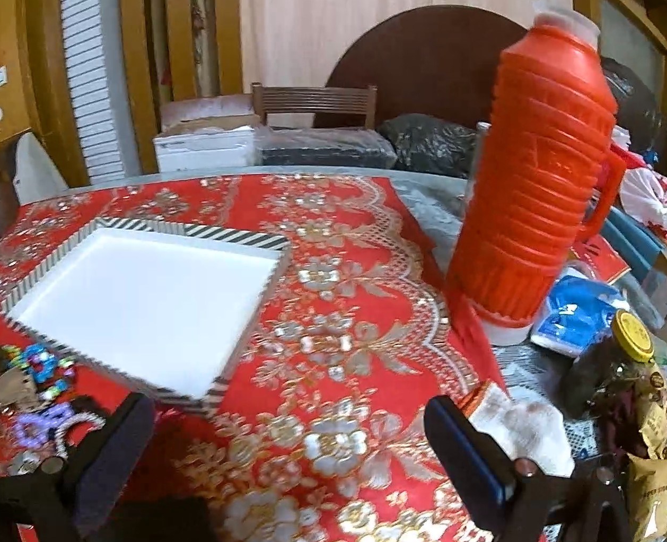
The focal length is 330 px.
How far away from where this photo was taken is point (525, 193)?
0.238 m

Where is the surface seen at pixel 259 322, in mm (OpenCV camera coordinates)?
(-73, 51, 312)

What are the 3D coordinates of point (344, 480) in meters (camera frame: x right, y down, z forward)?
(0.013, 0.148, 0.197)

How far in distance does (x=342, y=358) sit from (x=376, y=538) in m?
0.161

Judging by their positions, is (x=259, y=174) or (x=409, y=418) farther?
(x=259, y=174)

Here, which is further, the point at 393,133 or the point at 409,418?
the point at 393,133

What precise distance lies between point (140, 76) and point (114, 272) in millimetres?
944

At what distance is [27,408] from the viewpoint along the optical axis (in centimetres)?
17.6

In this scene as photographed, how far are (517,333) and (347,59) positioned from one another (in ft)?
3.531

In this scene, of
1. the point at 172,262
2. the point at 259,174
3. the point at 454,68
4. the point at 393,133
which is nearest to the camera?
the point at 172,262

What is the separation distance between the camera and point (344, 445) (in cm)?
22.1

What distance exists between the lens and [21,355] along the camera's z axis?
8.66 inches

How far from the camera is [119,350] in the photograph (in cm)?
26.1

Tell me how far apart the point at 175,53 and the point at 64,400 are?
1.107 meters

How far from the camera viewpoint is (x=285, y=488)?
0.188 m

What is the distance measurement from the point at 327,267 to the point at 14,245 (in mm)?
618

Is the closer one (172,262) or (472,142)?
(172,262)

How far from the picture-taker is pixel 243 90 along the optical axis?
0.962 m

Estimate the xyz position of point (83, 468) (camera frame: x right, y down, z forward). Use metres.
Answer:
(-0.060, 0.048, 0.051)

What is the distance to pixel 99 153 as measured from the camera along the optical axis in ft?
3.231

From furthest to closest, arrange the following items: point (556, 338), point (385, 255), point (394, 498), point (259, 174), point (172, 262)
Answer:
1. point (259, 174)
2. point (385, 255)
3. point (172, 262)
4. point (556, 338)
5. point (394, 498)

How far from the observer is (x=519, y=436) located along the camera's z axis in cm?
20.3

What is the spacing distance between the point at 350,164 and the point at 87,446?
0.748m
